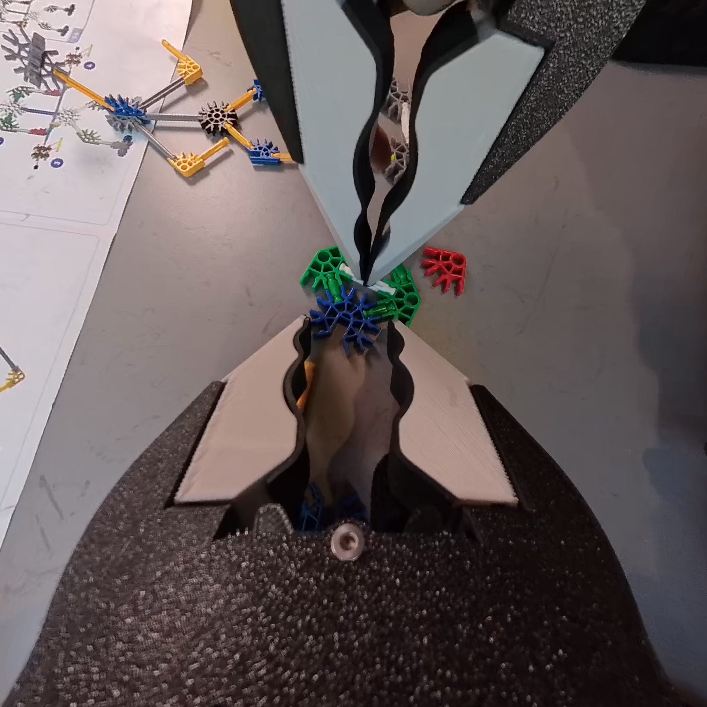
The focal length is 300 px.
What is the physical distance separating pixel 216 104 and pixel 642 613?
35.2 centimetres

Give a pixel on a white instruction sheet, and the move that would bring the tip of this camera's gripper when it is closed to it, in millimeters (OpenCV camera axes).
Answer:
[46, 229], offset (-169, -54, 10)

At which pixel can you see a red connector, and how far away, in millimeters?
(445, 270), 166 millimeters

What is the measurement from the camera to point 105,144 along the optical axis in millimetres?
178

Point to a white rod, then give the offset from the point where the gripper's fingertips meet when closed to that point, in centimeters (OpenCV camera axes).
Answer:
(384, 287), offset (1.7, -2.2, 1.1)

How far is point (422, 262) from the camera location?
0.567 feet

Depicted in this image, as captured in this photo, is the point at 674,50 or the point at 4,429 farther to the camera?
the point at 674,50

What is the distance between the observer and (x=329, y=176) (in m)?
0.104

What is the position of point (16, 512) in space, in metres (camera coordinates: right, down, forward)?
(-0.147, 0.069, 0.130)

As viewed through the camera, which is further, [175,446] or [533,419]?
[533,419]

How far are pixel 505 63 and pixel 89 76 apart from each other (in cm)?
26.0

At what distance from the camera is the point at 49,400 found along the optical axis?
142mm

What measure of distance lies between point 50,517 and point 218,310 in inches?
4.57

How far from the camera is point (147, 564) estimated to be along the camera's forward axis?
52 millimetres

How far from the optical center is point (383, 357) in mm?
157

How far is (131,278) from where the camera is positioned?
0.159 m

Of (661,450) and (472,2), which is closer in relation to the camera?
(472,2)

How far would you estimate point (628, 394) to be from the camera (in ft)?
0.523

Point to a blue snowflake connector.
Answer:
(346, 315)

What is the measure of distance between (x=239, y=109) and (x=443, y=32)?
0.168m

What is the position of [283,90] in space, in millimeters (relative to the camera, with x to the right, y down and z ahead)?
(-20, -76, 85)
